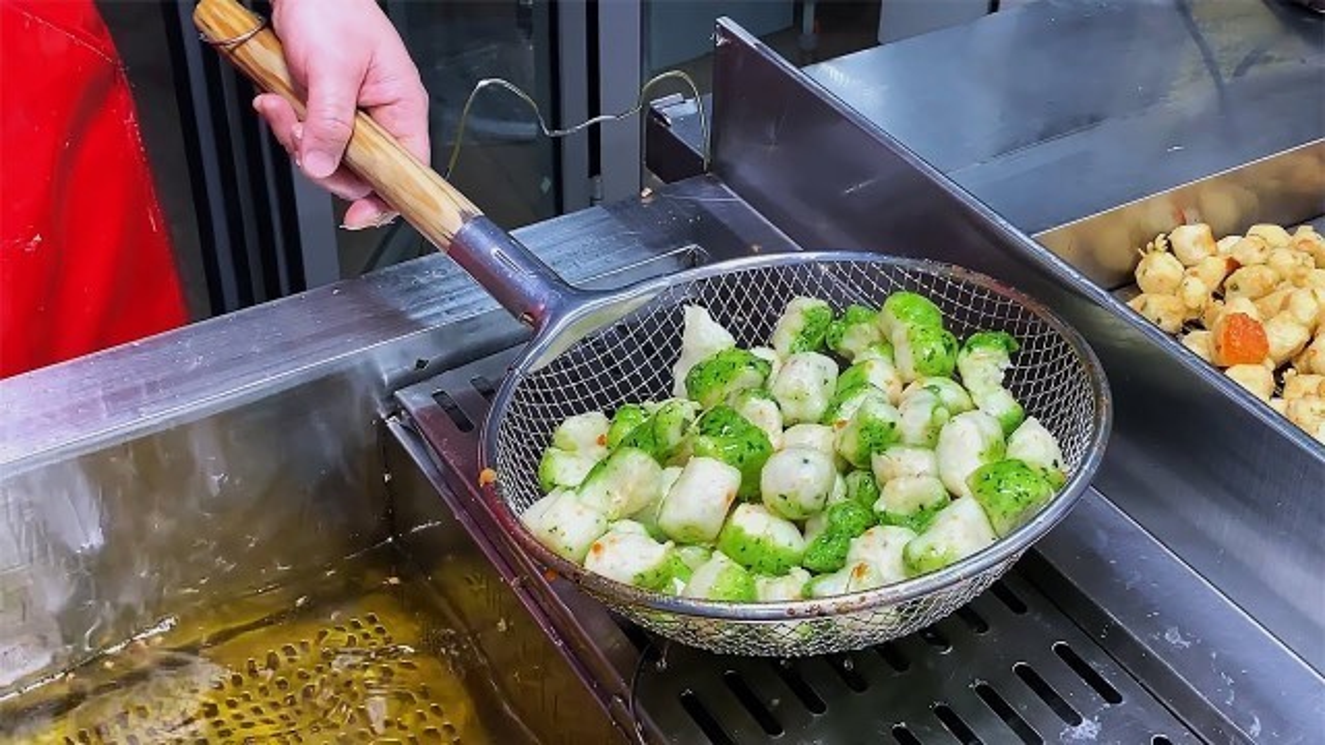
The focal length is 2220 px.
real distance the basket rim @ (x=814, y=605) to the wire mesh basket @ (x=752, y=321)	246mm
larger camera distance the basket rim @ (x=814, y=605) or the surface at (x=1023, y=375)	the surface at (x=1023, y=375)
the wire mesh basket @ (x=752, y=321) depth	1067mm
